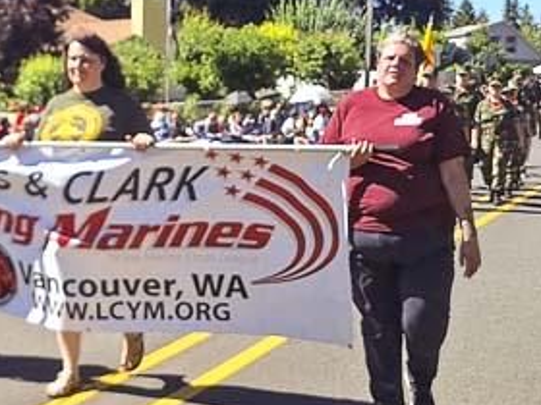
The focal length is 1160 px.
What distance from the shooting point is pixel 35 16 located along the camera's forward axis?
42.3 m

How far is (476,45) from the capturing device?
70461mm

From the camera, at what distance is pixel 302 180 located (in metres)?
5.30

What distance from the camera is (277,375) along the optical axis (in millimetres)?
6398

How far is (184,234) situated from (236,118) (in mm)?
20808

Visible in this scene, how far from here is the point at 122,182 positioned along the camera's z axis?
18.1 ft

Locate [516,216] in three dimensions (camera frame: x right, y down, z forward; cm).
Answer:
(297, 18, 1463)

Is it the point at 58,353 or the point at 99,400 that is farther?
the point at 58,353

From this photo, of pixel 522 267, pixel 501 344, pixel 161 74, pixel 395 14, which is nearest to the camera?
pixel 501 344

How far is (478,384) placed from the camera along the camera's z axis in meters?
6.32

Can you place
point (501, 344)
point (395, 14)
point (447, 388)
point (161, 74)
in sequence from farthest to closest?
point (395, 14) > point (161, 74) > point (501, 344) > point (447, 388)

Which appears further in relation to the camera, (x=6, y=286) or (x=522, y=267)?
(x=522, y=267)

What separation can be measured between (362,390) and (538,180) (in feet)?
49.4

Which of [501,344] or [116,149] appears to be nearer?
[116,149]

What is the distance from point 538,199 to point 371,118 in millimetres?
12319

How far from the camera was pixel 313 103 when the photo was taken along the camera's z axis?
34.0 meters

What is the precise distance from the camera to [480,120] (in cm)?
1657

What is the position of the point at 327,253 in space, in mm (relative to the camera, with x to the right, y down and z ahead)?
(253, 232, 5316)

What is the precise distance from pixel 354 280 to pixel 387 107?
791mm

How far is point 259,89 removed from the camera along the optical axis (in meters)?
42.2

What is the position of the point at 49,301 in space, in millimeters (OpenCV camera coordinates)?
(-1091, 492, 5667)

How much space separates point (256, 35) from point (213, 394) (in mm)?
37080

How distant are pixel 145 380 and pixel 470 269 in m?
1.91
